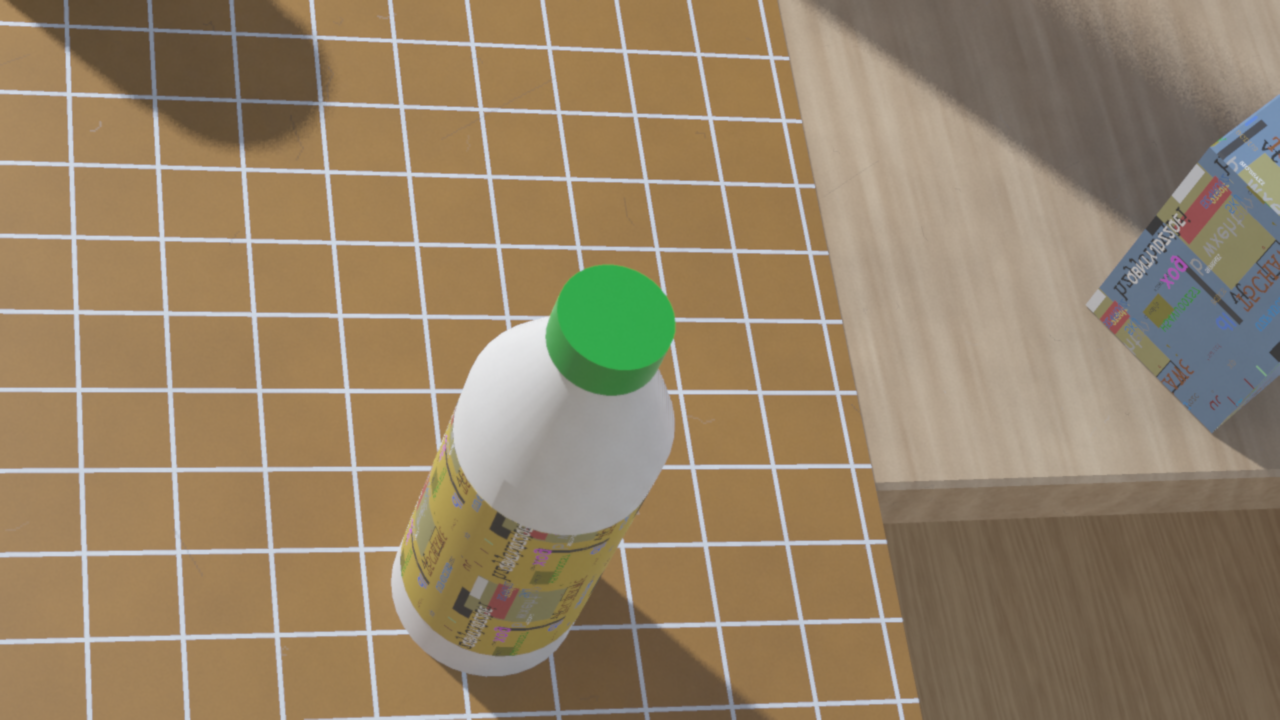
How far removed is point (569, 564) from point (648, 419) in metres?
0.057

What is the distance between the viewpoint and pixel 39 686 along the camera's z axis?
692 millimetres

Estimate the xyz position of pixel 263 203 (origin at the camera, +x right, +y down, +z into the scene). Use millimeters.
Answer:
(-119, -50, 789)

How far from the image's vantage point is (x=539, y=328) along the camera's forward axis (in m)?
0.631

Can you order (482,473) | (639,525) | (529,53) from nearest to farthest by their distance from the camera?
(482,473), (639,525), (529,53)

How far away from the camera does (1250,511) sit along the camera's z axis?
162.1 centimetres

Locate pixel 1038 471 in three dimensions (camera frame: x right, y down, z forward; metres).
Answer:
(0.130, 0.037, 0.815)

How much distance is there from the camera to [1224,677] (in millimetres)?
1552

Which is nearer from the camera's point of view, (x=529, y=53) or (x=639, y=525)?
(x=639, y=525)

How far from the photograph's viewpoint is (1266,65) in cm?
93.4

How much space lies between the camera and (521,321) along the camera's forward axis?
79.2cm

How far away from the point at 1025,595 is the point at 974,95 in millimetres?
708

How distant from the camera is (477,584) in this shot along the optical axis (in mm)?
681

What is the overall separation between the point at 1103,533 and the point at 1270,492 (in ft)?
2.418

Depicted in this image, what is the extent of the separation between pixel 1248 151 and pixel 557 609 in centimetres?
26.5

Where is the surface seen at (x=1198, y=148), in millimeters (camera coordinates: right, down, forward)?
(203, -77, 904)

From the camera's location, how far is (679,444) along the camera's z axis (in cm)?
78.4

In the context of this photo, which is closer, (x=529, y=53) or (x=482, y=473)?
(x=482, y=473)

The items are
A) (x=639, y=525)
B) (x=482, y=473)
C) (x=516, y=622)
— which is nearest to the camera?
(x=482, y=473)

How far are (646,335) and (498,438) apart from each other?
5.1 cm

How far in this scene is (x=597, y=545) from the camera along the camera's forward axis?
662 millimetres

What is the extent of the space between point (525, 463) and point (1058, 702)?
94.5cm
